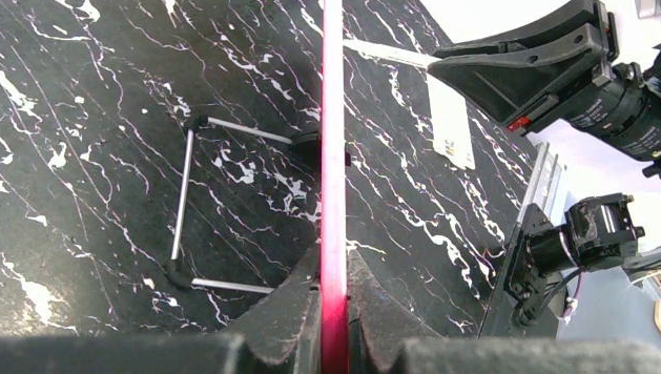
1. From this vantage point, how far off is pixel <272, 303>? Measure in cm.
9.1
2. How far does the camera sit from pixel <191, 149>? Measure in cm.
39.5
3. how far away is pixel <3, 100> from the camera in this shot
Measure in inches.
12.7
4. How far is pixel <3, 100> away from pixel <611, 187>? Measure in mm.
929
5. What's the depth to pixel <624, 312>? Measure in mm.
784
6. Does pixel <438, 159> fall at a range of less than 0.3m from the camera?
No.
